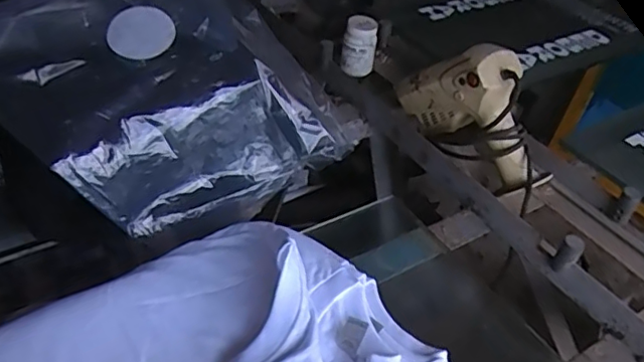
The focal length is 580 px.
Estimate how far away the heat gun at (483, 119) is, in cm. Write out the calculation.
Opposite edges: (470, 47), (534, 187)
Real span ~ 24.0 cm
Apparent span = sqrt((534 - 470)**2 + (187 - 47)**2) = 154 px
Distance = focal length * real span / apparent span = 580 * 24.0 / 154 = 90.4 cm
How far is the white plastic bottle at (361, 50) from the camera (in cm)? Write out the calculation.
Opposite edges: (364, 15), (354, 77)
Real span ~ 12.5 cm
Apparent span = sqrt((364 - 354)**2 + (77 - 15)**2) = 63 px
Distance = focal length * real span / apparent span = 580 * 12.5 / 63 = 115.1 cm
